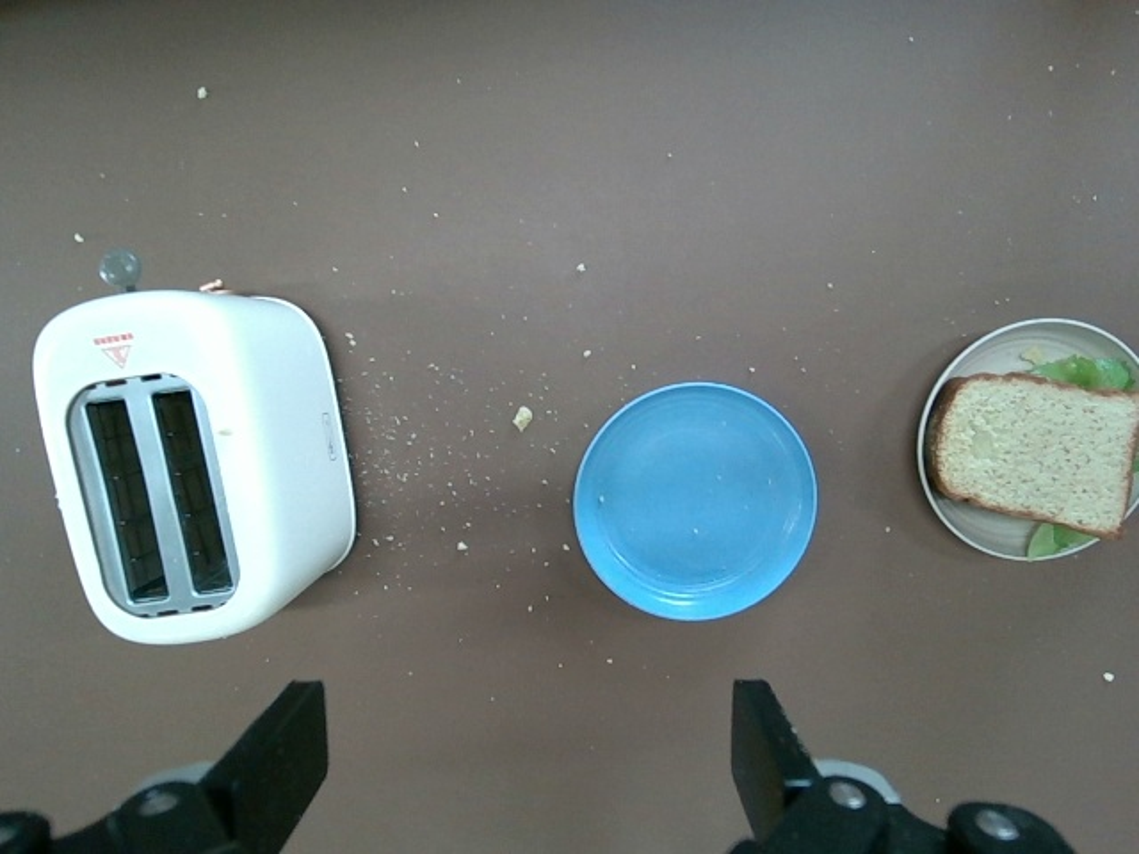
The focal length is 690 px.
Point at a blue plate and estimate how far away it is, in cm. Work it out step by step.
Pixel: (698, 500)
Endpoints: (573, 501), (817, 501)
Apparent span = 817 - 573 = 244 px
True span ≈ 20.0 cm
Depth = focal length * true span / apparent span = 690 * 20.0 / 244 = 56.6 cm
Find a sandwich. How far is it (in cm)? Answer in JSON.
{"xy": [1038, 452], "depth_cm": 52.3}
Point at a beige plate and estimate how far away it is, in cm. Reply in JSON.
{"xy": [983, 529], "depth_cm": 57.7}
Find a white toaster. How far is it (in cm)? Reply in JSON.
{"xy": [187, 459], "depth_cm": 43.8}
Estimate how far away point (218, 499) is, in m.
0.417
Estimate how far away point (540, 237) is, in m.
0.558
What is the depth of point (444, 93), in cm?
54.3
